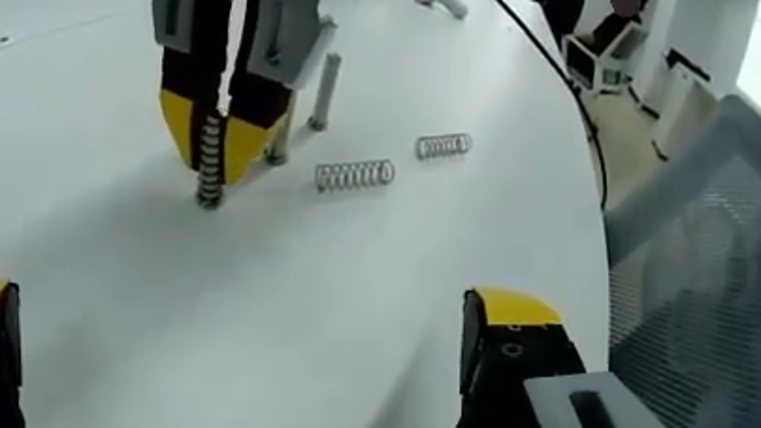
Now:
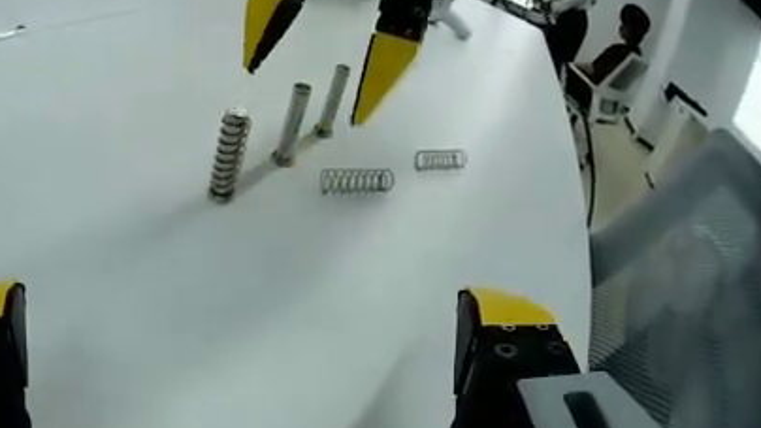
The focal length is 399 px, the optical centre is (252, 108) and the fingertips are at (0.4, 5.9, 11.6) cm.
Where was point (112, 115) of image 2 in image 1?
[96, 122]
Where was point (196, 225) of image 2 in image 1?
[185, 231]
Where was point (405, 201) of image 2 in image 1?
[407, 192]
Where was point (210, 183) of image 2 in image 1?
[197, 188]
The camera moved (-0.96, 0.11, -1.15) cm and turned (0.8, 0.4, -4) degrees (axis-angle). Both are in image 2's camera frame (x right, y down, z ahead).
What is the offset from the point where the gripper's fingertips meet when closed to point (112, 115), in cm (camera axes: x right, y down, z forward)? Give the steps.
In image 1: (96, 122)
Lens distortion: too large to triangulate
Depth ≈ 28.5 cm
Right of the camera ≈ -10.5 cm
Down from the camera ≈ 0.5 cm
From the fingertips = (right, down, depth) - fingertips = (-10.5, 0.5, 28.5) - (0.4, 5.9, 11.6) = (-10.9, -5.4, 16.9) cm
Between the fingers? no
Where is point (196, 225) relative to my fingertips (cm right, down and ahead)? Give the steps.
In image 1: (185, 231)
Lens distortion: small
Corrected for the turn = (185, 231) rotated by (-0.8, -0.4, 4) degrees = (173, 232)
Disparity in x = 173 - 196 = -23 px
Pixels from centre = 173 - 252 = -79 px
Depth = (focal length · move right - pixels from centre · move ahead) / disparity = (399 · (-0.96) - (-79) · (-1.15)) / (-23) = (-383.04 - 90.85) / (-23) = -473.89 / (-23) = 20.6 cm
Right of the camera ≈ -3.0 cm
Down from the camera ≈ 6.2 cm
From the fingertips = (right, down, depth) - fingertips = (-3.0, 6.2, 20.6) - (0.4, 5.9, 11.6) = (-3.4, 0.3, 9.0) cm
Between the fingers? no
